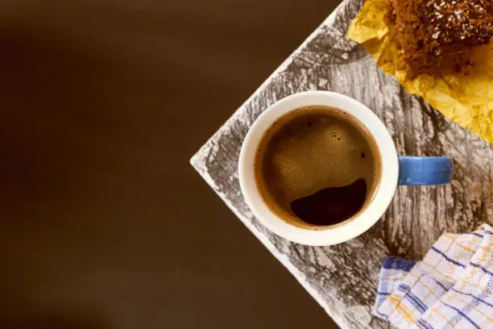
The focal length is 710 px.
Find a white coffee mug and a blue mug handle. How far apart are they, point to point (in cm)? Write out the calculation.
White coffee mug: pixel (385, 183), depth ≈ 39.0 cm
Blue mug handle: pixel (424, 170), depth ≈ 38.1 cm
Difference in the image plane ≈ 2.1 cm
Depth difference = 39.0 − 38.1 = 0.9 cm
Straight-line distance = √(difference in the image plane² + depth difference²) = √(2.1² + 0.9²) = 2.3 cm
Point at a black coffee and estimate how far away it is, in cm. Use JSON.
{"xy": [317, 167], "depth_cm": 41.8}
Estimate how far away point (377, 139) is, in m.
0.40
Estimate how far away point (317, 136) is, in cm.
42.3
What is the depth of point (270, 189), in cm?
41.8
